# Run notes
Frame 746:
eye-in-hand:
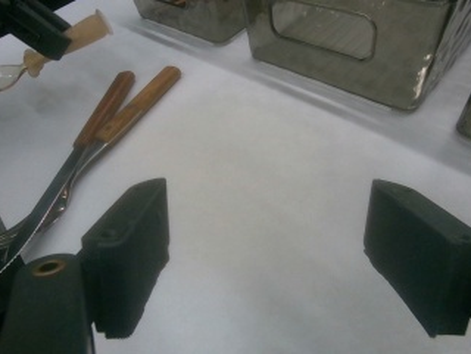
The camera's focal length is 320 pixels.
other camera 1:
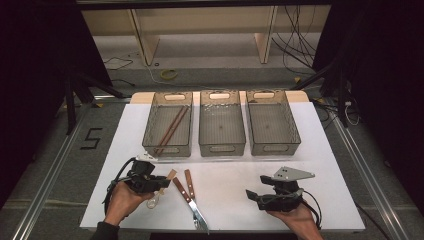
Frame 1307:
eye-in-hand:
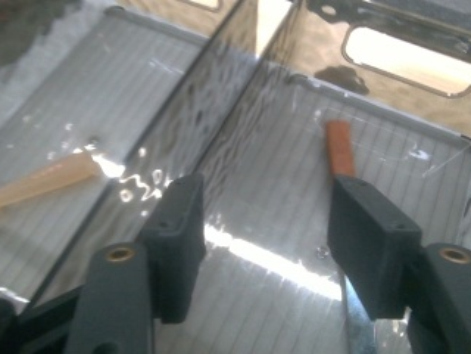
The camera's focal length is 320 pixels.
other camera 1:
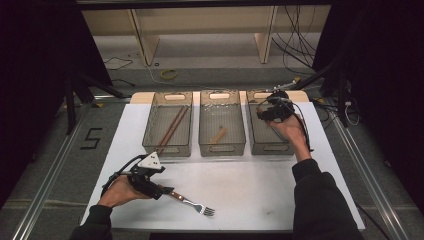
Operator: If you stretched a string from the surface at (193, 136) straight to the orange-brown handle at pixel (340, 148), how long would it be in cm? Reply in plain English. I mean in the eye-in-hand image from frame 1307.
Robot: Roughly 10.3 cm in a straight line.
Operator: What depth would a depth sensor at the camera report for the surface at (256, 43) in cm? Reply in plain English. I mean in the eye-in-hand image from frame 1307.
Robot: 24.3 cm.
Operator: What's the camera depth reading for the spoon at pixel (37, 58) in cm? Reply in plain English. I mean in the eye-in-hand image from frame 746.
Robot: That's 26.0 cm.
